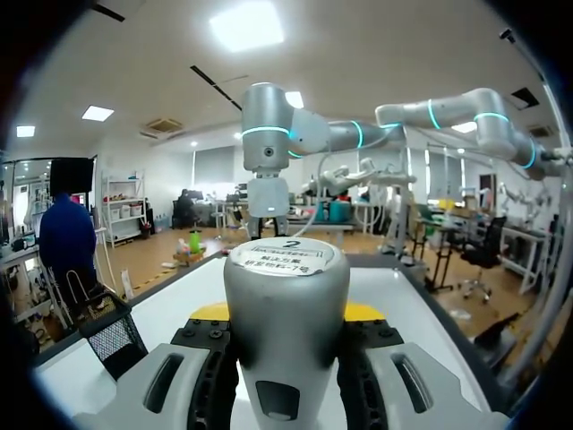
How much is the distance from the surface at (261, 125) to the surface at (182, 257)?
A: 441.6 centimeters
B: 774.3 centimeters
C: 143.6 centimeters
D: 251.8 centimeters
D
Camera-to-surface at (182, 257) range?
A: 57.0 centimeters
B: 90.4 centimeters
C: 143.4 centimeters
D: 227.4 centimeters
D
How much distance separates the camera from the surface at (261, 125)?
A: 32.5 centimeters
B: 58.9 centimeters
C: 106.8 centimeters
D: 193.8 centimeters
A
Estimate the distance between the camera and the surface at (150, 103).
A: 34.6 centimeters
B: 203.8 centimeters
C: 112.8 centimeters
D: 62.5 centimeters
B
Depth check: which is nearer the camera, the surface at (417, 109) or the surface at (284, 259)?
A: the surface at (417, 109)
B: the surface at (284, 259)
B
Can you tell how far the surface at (206, 184) is from the camera?
A: 1295.3 centimeters
B: 812.3 centimeters
C: 509.4 centimeters
D: 319.5 centimeters
C
